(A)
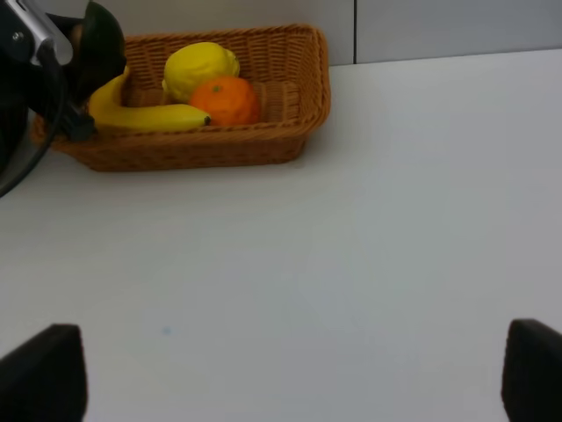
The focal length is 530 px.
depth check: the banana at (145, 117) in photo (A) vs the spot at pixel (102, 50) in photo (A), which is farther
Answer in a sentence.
The banana at (145, 117) in photo (A), it's more distant.
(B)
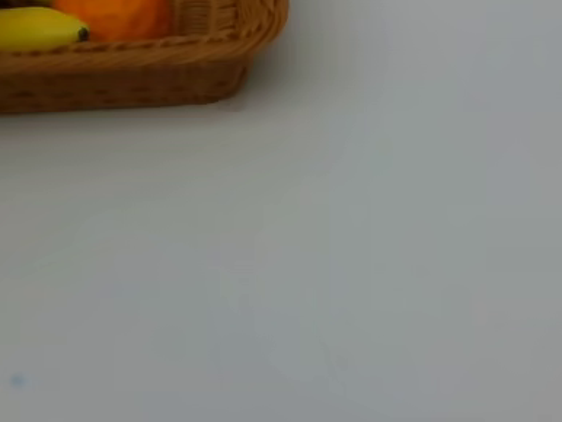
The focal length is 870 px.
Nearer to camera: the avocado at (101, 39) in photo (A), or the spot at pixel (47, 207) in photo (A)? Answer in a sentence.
That's the avocado at (101, 39) in photo (A).
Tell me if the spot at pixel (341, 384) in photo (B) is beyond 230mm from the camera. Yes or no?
Yes.
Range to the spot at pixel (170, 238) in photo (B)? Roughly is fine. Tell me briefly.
Roughly 488mm from the viewpoint.
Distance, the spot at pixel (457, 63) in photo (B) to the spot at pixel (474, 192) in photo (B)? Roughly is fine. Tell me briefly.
About 112mm apart.
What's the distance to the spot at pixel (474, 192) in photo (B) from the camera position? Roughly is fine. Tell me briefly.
Looks like 500mm.
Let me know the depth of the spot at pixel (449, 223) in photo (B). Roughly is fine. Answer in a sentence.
It's about 486mm away.
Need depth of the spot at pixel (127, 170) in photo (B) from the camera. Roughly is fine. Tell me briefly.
Roughly 524mm from the viewpoint.
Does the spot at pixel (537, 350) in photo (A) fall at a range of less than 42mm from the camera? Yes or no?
No.
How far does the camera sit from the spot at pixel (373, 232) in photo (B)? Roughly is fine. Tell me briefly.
Depth: 485mm.
